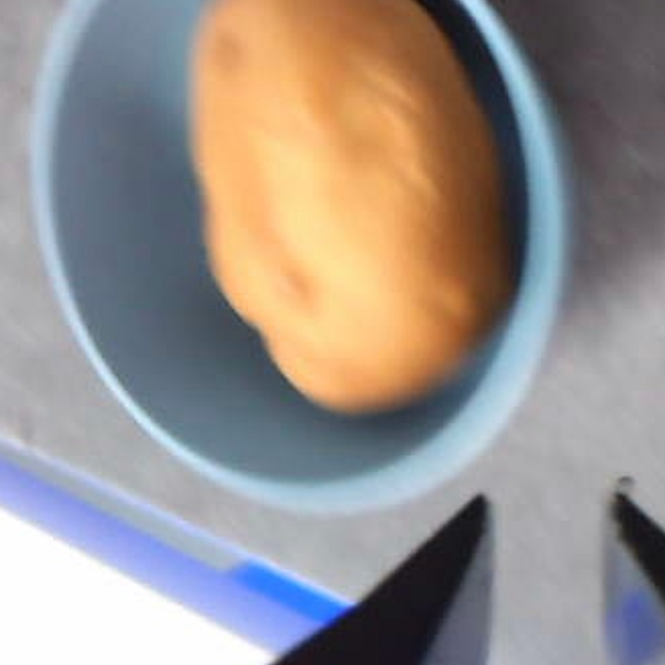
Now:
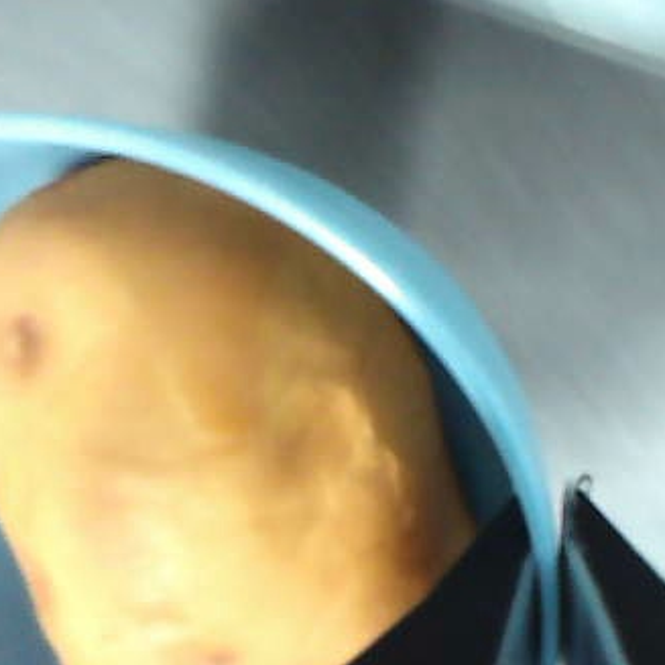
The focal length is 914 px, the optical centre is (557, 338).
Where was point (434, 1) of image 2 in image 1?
out of view
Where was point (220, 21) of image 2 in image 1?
out of view
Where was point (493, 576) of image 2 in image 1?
on the gripper
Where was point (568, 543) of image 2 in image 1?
on the gripper
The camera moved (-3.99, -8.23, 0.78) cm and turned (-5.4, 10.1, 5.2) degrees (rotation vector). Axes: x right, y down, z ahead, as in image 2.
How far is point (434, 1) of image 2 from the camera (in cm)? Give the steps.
Match in image 1: out of view, so can't triangulate
Depth by eye ≈ 17.3 cm
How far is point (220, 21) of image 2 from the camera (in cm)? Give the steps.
Match in image 1: out of view, so can't triangulate
Depth by eye ≈ 18.0 cm
